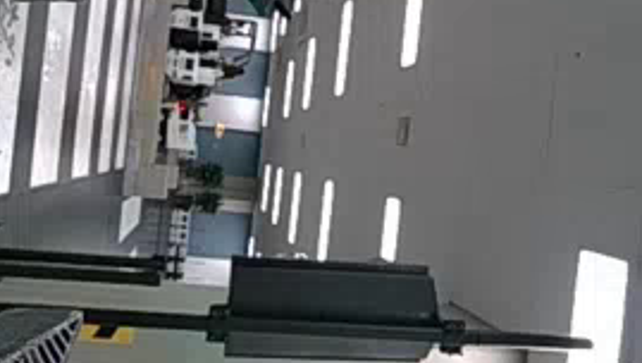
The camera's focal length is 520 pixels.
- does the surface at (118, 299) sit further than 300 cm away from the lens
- no
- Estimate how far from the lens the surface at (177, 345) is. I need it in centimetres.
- roughly 225 cm
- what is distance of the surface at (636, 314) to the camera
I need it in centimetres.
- roughly 205 cm
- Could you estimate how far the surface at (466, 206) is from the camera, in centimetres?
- roughly 332 cm
